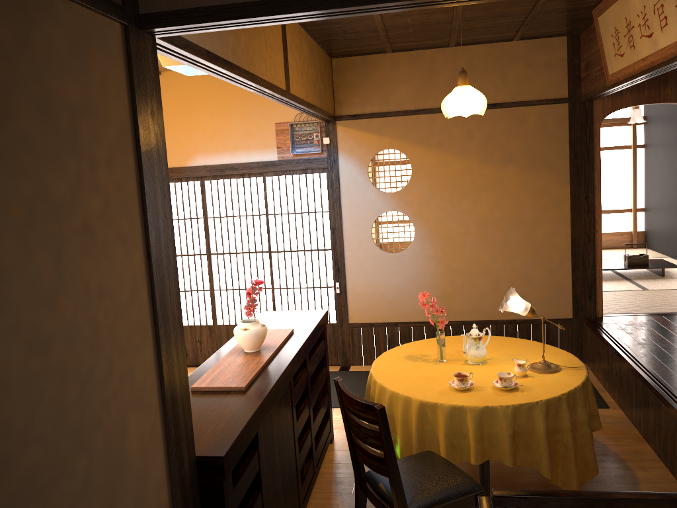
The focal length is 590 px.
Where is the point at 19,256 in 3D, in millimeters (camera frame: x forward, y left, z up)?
(1288, 701, -44)

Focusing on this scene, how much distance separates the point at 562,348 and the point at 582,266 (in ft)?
2.65

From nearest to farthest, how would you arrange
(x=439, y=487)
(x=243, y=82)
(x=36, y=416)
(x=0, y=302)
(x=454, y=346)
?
(x=0, y=302) → (x=36, y=416) → (x=439, y=487) → (x=243, y=82) → (x=454, y=346)

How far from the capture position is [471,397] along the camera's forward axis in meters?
3.19

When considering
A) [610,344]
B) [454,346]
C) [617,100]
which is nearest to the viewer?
[454,346]

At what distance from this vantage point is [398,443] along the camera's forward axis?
3.35 meters

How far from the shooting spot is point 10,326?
49.3 inches

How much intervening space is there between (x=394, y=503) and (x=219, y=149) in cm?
414

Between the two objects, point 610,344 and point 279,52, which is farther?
point 610,344

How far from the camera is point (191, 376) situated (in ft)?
9.79

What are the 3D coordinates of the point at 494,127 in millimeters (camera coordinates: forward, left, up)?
(5450, -1448, 1020)

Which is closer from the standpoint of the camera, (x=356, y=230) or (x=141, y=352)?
(x=141, y=352)

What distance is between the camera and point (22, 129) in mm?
1317

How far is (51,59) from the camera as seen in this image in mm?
1430

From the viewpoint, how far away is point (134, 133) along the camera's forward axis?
1.82 metres

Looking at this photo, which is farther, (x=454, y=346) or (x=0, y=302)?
(x=454, y=346)

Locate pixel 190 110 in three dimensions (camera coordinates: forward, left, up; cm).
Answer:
(588, 149, 127)

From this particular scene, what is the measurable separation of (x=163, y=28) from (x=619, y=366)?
4143 millimetres

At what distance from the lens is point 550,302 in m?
5.56

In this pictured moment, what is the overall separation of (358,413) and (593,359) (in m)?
3.45

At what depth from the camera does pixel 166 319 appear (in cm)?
194

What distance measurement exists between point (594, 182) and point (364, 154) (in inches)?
84.2

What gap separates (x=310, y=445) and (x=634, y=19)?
10.9 ft
